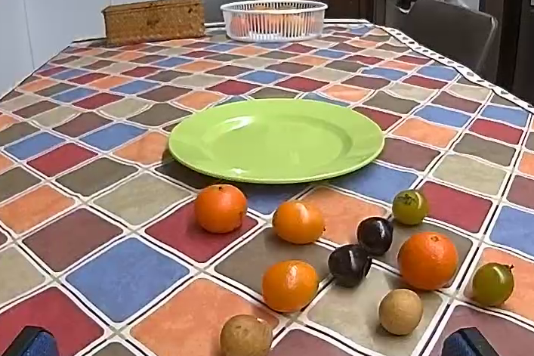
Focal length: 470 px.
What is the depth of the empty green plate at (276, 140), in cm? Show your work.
Actual span ≈ 21.7 cm
Opposite edges: (168, 141), (384, 141)
Span in pixels = 384 − 168 = 216 px
Distance from the camera = focal length × actual span ÷ span in pixels = 470 × 21.7 ÷ 216 = 47.2 cm
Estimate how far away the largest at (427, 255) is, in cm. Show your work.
Actual span ≈ 3.8 cm
Opposite edges: (425, 230), (431, 291)
Span in pixels = √((431 − 425)² + (291 − 230)²) = 61 px
Distance from the camera = focal length × actual span ÷ span in pixels = 470 × 3.8 ÷ 61 = 29.3 cm
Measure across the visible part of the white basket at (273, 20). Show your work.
Actual span ≈ 23.9 cm
Opposite edges: (223, 20), (324, 20)
Span in pixels = 324 − 223 = 101 px
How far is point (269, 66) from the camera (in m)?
0.805
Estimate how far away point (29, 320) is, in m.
0.271
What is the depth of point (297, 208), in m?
0.332
